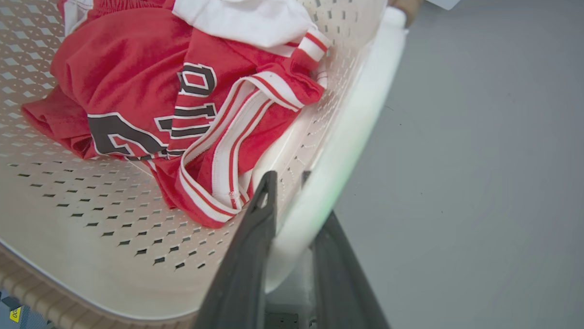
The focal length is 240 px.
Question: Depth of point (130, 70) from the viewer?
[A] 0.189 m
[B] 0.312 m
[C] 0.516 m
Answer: [A]

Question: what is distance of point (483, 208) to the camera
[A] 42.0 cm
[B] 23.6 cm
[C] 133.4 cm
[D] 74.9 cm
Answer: [B]

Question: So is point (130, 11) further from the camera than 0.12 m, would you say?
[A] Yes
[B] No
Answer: [A]

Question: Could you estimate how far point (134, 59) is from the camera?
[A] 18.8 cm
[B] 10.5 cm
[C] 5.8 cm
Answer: [A]

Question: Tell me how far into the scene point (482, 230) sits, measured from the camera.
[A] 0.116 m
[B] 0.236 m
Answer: [B]

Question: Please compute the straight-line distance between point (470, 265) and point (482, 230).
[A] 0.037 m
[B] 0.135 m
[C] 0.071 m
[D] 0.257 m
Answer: [A]

